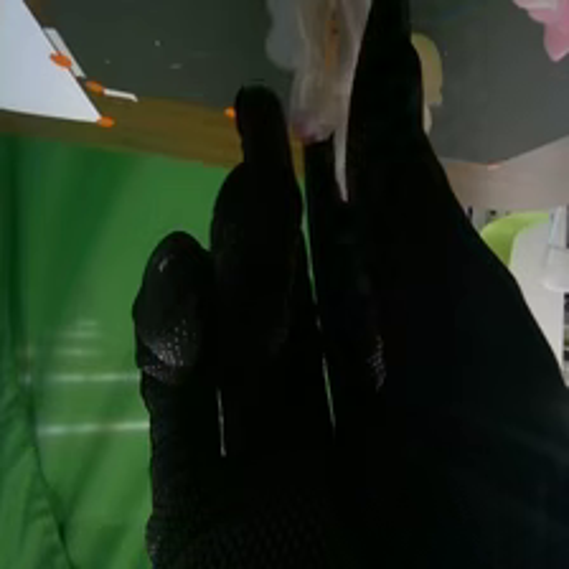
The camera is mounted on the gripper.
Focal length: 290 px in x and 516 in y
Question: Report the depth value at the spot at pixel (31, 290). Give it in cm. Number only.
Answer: 90.6

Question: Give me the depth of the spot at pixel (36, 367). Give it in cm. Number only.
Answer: 95.2

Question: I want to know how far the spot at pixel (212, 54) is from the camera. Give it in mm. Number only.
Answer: 197

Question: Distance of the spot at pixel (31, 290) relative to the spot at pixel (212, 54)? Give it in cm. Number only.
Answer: 104.7

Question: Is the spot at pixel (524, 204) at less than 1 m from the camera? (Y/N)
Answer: Y.

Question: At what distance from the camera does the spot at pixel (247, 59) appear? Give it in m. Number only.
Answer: 0.200

